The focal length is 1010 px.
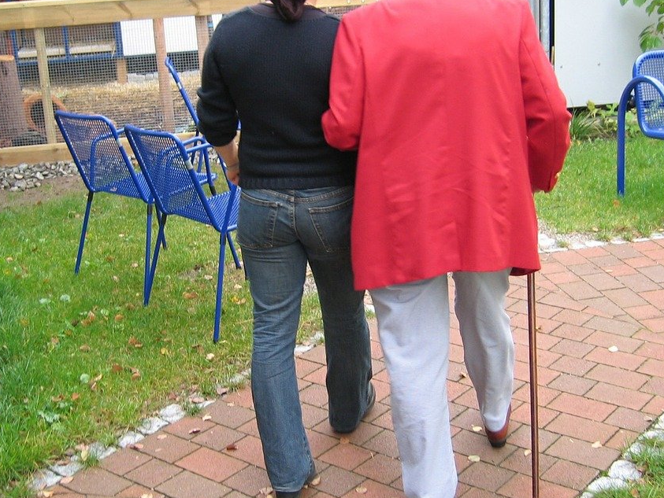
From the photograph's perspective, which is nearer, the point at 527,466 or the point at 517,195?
the point at 517,195

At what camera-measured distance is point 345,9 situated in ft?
25.6

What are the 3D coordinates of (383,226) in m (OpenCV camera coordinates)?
(0.14, -0.06, 2.77)

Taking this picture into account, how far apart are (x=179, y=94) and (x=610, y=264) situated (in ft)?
12.3

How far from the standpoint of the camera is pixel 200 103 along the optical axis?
293 cm

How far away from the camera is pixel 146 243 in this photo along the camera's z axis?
17.3 feet

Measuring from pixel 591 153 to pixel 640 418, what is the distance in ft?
13.5

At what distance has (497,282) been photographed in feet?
10.1

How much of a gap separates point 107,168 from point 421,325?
270 cm

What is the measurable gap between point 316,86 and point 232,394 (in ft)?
5.37

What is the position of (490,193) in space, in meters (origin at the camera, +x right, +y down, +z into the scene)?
(0.44, -0.15, 2.77)

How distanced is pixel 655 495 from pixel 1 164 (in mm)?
5702

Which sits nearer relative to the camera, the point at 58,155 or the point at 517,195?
the point at 517,195

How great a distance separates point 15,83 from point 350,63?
499 cm

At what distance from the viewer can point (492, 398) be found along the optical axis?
132 inches

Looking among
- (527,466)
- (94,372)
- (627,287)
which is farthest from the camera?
(627,287)

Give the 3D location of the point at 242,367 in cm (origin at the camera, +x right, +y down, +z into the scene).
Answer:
(-37, 49, 420)

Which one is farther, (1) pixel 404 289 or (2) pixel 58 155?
(2) pixel 58 155

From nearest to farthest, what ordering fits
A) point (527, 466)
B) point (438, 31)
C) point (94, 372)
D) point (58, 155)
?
1. point (438, 31)
2. point (527, 466)
3. point (94, 372)
4. point (58, 155)

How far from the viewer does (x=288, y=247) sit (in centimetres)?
298

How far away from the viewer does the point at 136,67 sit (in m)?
7.26

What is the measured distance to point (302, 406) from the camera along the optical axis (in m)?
3.92

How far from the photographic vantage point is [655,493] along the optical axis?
3.12 metres
